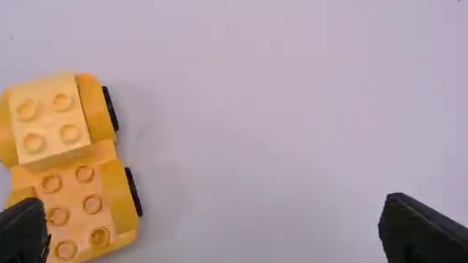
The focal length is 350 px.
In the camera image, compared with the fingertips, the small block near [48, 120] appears higher.
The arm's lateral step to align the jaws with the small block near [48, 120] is 8 cm left.
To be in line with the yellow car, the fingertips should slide 7 cm left.
